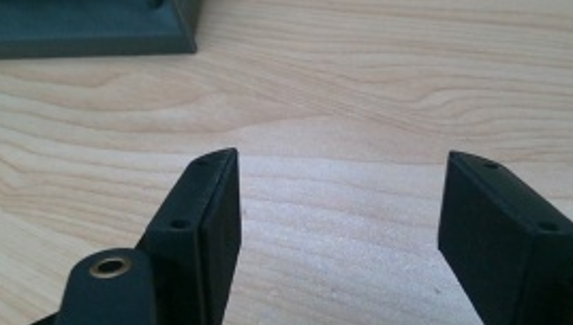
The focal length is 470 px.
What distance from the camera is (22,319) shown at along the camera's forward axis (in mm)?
170

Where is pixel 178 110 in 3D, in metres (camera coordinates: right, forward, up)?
(-0.049, 0.216, 0.024)

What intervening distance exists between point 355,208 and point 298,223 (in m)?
0.022

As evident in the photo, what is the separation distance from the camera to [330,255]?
0.531ft

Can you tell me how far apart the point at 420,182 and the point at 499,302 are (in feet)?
0.316

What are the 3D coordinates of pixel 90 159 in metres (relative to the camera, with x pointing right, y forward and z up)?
(-0.086, 0.208, 0.001)

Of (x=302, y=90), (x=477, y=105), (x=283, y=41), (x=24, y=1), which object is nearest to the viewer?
(x=477, y=105)

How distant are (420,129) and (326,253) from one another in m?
0.065

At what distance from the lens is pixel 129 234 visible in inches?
7.17

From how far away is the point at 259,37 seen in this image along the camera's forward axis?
0.772 ft

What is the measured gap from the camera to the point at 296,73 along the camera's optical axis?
21.6 cm

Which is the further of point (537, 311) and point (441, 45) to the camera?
point (441, 45)

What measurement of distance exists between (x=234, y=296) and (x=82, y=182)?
0.292 feet

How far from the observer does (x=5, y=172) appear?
21.5 centimetres

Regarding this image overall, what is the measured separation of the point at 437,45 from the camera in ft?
0.690

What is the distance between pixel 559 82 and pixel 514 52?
2.4 centimetres

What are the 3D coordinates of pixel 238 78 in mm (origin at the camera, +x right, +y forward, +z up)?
(-22, 221, 40)

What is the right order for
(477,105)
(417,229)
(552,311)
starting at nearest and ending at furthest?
(552,311)
(417,229)
(477,105)

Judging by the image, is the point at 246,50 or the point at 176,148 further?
the point at 246,50

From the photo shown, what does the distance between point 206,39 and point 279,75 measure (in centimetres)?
5.1

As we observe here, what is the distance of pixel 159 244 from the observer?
72mm

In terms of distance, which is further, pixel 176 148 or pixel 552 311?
pixel 176 148

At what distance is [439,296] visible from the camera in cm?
14.7
